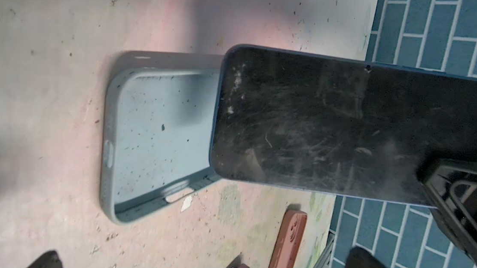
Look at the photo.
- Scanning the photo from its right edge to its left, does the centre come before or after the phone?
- After
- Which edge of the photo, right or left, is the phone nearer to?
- Right
